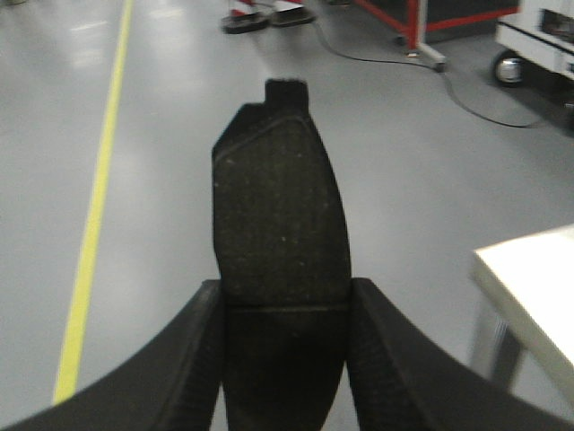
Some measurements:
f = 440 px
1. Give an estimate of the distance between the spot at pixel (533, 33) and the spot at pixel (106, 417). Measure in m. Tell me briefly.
Just about 2.45 metres.
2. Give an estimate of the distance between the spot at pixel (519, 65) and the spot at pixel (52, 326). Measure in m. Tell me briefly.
Just about 2.39 metres.
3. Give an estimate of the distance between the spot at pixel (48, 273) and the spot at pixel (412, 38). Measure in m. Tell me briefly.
Just about 2.39 metres.
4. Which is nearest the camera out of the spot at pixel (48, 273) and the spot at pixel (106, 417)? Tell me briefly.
Going with the spot at pixel (106, 417).
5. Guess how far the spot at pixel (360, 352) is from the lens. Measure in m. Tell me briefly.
Maybe 0.10 metres.
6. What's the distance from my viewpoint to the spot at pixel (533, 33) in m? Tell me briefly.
Depth: 2.07 metres.
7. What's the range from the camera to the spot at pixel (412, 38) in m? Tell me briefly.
Approximately 2.79 metres.
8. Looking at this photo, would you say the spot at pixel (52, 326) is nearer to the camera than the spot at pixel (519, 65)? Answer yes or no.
Yes.
